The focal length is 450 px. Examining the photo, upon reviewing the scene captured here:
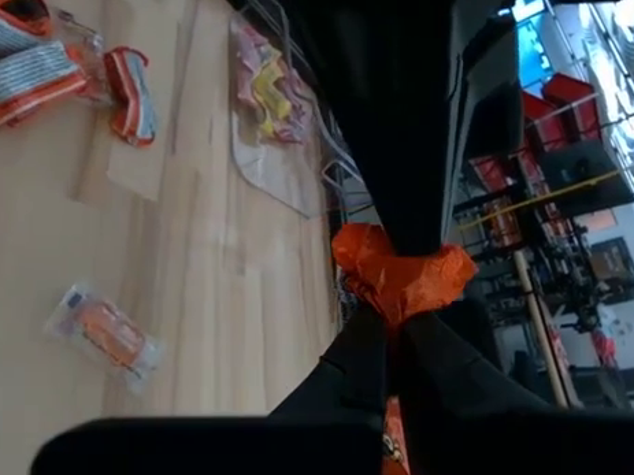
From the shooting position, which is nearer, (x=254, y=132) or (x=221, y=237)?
(x=221, y=237)

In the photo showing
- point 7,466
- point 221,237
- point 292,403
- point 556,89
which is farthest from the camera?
point 556,89

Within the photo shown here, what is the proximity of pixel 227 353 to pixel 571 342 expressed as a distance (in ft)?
10.620

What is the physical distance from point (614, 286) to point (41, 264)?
159.57 inches

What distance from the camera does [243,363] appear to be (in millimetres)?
362

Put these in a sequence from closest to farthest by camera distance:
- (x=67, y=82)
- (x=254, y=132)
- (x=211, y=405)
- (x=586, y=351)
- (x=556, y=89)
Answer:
1. (x=67, y=82)
2. (x=211, y=405)
3. (x=254, y=132)
4. (x=586, y=351)
5. (x=556, y=89)

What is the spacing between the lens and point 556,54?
3941 mm

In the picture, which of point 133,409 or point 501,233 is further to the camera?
point 501,233

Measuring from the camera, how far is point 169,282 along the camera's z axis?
1.069 ft

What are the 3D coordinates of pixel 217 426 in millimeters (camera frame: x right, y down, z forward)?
(-8, 15, 36)

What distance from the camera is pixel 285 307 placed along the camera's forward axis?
1.430 feet

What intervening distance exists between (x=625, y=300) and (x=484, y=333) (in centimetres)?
191.2

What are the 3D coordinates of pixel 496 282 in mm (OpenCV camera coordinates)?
(1177, 297, 2874)

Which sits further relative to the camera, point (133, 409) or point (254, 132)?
point (254, 132)

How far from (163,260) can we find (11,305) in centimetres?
10.6

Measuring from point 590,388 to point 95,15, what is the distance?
10.523 ft

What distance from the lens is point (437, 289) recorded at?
99 millimetres

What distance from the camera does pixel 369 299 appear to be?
3.90 inches

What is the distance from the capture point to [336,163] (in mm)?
624

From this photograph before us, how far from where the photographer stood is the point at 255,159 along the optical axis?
0.471 meters

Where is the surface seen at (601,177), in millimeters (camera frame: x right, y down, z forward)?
(1869, -395, 2839)

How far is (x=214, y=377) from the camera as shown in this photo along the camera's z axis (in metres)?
0.332

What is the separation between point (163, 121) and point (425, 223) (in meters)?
0.324
